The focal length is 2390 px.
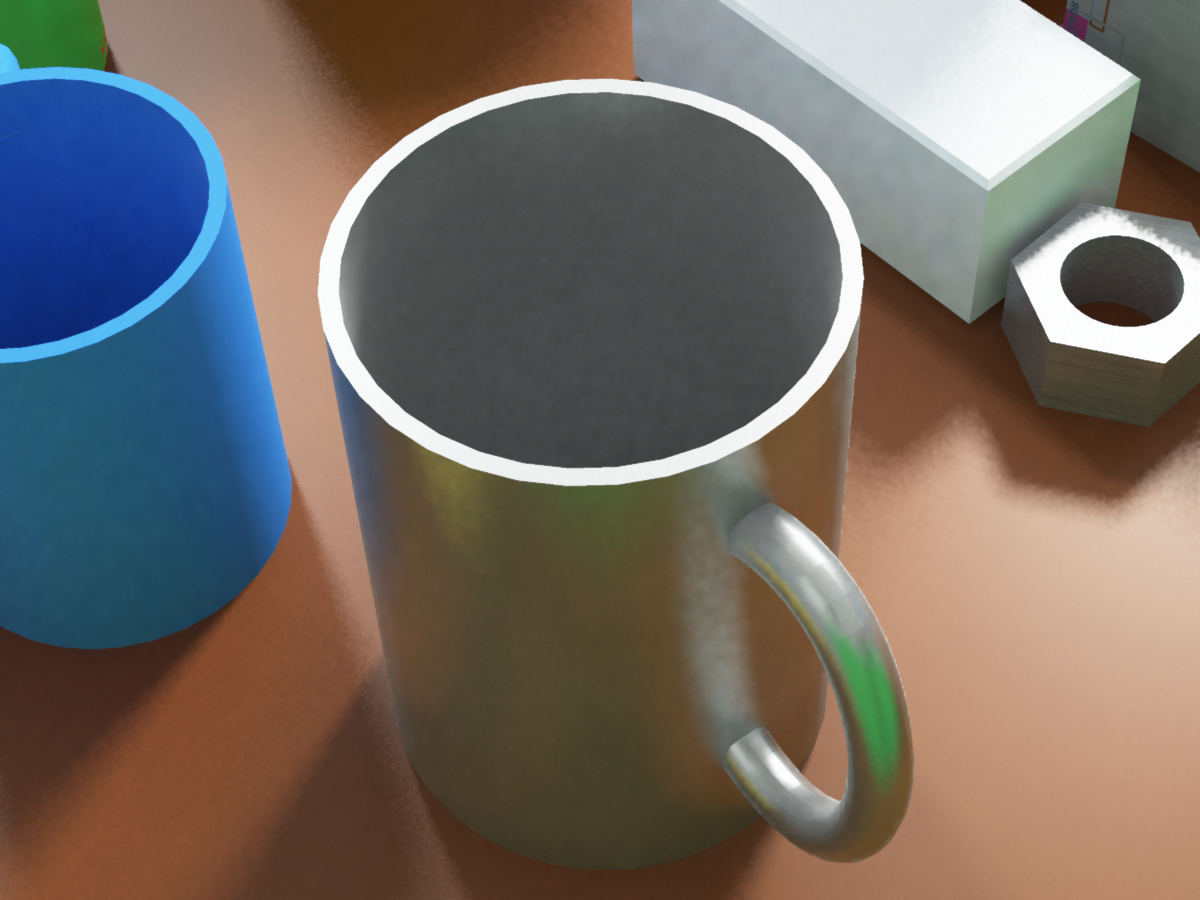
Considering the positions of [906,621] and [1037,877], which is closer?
[1037,877]

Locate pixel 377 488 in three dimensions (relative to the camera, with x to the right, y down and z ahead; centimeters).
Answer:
(-3.4, 0.6, 36.1)

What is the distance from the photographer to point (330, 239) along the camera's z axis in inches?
14.29

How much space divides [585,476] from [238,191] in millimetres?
217

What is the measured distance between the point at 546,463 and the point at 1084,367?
0.108m

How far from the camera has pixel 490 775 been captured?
0.407 metres

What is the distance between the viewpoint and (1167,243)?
482mm

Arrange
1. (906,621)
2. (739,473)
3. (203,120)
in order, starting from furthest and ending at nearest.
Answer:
(203,120)
(906,621)
(739,473)

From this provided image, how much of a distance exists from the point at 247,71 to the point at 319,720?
17.7 cm

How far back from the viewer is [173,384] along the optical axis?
1.340 feet

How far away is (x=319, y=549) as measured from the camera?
0.467m

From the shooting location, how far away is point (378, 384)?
1.298 feet

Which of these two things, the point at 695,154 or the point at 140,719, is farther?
the point at 140,719

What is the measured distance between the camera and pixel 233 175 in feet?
1.739

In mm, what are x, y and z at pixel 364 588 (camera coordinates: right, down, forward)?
(-45, 27, 461)

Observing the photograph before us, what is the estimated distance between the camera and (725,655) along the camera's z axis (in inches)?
14.84
